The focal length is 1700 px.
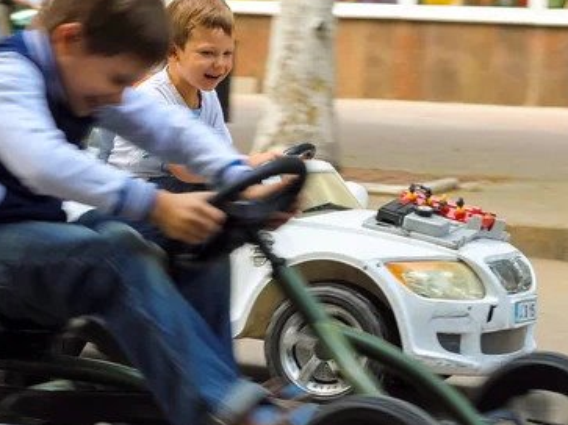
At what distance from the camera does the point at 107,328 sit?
12.4 feet

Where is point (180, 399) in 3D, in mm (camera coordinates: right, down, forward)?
(-222, 403, 3659)

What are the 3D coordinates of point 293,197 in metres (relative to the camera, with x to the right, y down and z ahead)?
(0.02, -0.03, 3.80)

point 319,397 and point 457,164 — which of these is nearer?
point 319,397

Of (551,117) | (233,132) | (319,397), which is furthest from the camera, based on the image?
(551,117)

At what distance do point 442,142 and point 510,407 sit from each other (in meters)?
11.7

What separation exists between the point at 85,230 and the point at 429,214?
230cm

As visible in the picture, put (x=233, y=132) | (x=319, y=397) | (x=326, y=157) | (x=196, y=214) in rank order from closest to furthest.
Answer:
(x=196, y=214)
(x=319, y=397)
(x=326, y=157)
(x=233, y=132)

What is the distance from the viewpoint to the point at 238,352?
6820mm

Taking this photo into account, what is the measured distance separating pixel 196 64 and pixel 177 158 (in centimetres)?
109

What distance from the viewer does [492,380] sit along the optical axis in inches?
166

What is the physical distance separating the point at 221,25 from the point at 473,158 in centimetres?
927

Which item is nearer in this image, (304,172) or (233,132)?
(304,172)

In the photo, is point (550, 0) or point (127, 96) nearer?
point (127, 96)

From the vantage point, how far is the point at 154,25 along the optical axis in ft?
12.4

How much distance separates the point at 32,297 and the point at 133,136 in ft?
1.97

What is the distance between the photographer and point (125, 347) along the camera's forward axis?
12.2 ft

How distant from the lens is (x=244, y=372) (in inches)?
255

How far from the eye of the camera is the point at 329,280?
5.87m

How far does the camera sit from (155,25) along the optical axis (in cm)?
377

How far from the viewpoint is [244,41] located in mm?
22950

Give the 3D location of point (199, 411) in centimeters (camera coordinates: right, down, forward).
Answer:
(-18, 43, 365)

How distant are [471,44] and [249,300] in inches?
636
